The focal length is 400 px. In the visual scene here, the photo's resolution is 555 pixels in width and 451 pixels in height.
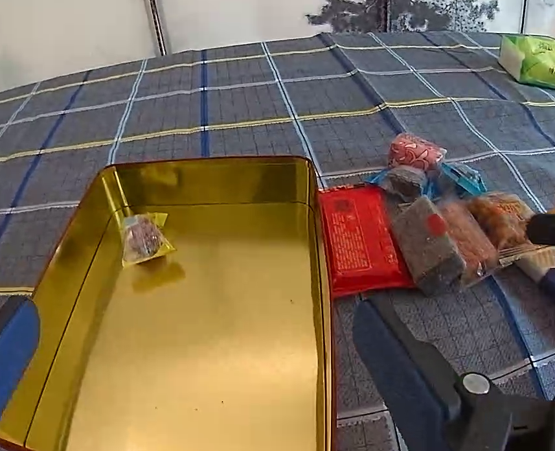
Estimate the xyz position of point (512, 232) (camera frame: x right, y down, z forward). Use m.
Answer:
(0.175, 0.009, 0.258)

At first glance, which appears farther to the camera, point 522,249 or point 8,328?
point 522,249

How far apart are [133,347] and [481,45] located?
29.78 inches

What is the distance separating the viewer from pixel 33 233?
12.60 inches

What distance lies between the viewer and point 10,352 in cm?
7.9

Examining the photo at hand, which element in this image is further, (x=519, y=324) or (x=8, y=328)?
(x=519, y=324)

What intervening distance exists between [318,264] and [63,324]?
7.27 inches

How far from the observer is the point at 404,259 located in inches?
11.01

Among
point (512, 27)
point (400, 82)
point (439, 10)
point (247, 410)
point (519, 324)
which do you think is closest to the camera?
point (247, 410)

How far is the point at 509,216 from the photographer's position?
26.8 centimetres

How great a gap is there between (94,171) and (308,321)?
0.278 metres

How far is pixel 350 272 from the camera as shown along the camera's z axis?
27.2cm

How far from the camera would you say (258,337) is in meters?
0.251

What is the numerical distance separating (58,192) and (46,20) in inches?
21.96

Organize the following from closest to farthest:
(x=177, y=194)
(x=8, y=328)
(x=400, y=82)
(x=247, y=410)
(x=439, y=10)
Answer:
(x=8, y=328), (x=247, y=410), (x=177, y=194), (x=400, y=82), (x=439, y=10)

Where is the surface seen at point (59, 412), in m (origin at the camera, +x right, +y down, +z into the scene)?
(-0.129, 0.122, 0.203)

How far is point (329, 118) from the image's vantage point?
445 millimetres

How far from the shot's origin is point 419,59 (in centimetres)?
57.2

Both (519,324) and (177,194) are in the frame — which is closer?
(519,324)

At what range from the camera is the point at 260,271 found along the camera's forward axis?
0.952ft

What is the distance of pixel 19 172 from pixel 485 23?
107.8 cm

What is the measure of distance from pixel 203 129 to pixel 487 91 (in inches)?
16.00

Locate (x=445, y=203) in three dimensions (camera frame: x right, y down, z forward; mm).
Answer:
(140, -15, 310)
